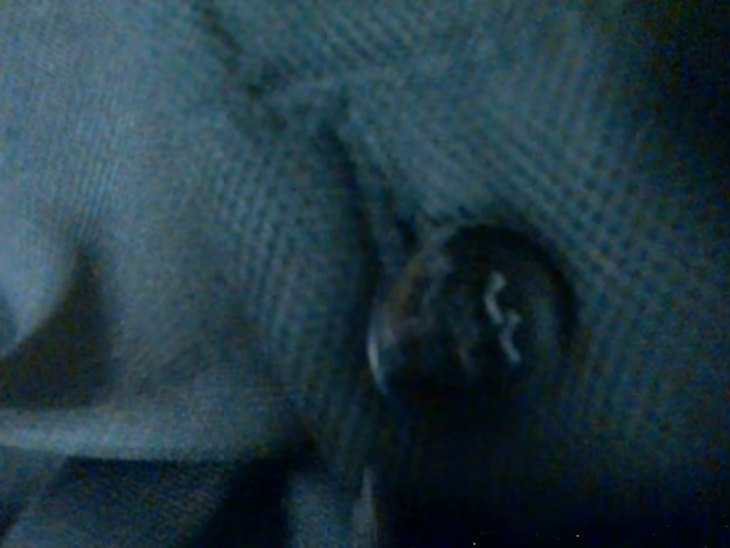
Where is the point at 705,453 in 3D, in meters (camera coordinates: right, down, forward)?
(0.053, 0.028, 0.086)

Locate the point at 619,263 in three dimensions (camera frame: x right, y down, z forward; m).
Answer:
(0.040, -0.002, 0.085)

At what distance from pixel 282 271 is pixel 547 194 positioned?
47 mm

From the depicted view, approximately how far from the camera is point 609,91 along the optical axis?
8.4 centimetres

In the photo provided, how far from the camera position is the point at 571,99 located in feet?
0.28

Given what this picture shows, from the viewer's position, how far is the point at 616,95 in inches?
3.29

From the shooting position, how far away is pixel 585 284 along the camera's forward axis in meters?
0.09

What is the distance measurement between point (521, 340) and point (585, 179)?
0.03 m

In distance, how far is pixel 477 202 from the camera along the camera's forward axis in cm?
9.1

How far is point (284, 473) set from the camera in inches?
3.84

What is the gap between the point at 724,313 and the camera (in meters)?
0.08

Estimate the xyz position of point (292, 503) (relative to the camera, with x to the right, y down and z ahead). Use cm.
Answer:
(-1.4, 4.2, 9.6)

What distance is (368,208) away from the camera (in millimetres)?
95

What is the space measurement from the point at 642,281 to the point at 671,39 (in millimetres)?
37

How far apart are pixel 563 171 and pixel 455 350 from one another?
34 millimetres

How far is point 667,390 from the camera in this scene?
0.09 m
